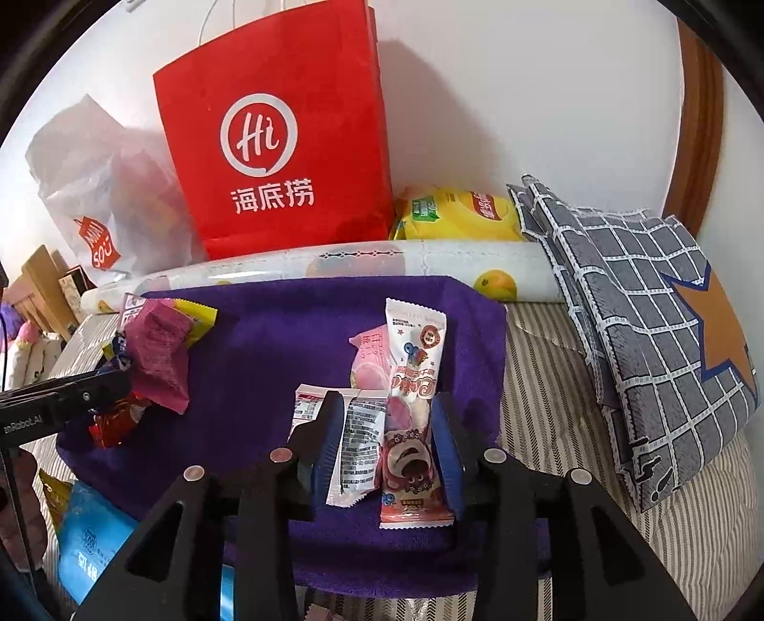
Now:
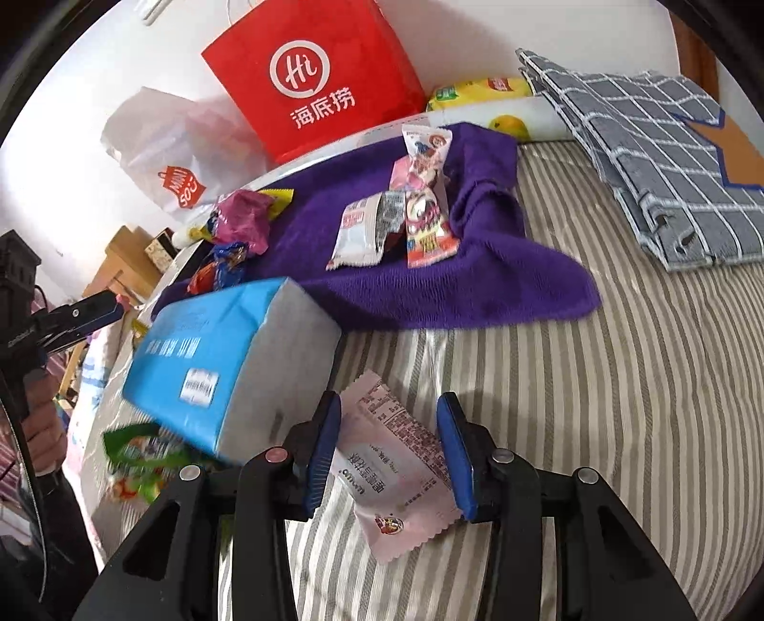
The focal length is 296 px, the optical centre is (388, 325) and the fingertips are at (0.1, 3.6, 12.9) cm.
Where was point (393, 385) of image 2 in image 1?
out of view
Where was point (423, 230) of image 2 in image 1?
[407, 491]
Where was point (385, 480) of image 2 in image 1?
out of view
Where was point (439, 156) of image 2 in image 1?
[432, 368]
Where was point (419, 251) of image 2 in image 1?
[398, 509]
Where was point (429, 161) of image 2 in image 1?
[417, 374]
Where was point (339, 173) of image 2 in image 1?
[279, 300]
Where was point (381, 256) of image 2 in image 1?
[349, 502]
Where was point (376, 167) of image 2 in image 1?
[325, 308]
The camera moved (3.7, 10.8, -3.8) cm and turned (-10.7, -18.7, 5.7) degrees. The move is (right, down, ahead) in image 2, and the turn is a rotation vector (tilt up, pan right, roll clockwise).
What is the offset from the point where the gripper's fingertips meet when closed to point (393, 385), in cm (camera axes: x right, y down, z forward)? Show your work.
In image 1: out of view, so can't triangulate
Estimated depth ≈ 14.3 cm
Right of the camera = (x - centre x) * depth / focal length = (393 - 388) * 14.3 / 296 = 0.2 cm
Down from the camera = (y - centre y) * depth / focal length = (385 - 325) * 14.3 / 296 = 2.9 cm
From the fingertips = (right, down, depth) - fingertips = (0.2, 2.9, 14.3) - (0.1, 3.6, 12.9) = (0.1, -0.7, 1.4) cm
Between the fingers? no
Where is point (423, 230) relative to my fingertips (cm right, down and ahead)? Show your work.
In image 1: (407, 491)
Lens distortion: too large to triangulate
Estimated depth ≈ 16.7 cm
Right of the camera ≈ 2.1 cm
Down from the camera ≈ -5.6 cm
From the fingertips = (right, down, depth) - fingertips = (2.1, -5.6, 16.7) - (0.1, 3.6, 12.9) = (2.0, -9.2, 3.8) cm
Between the fingers? no
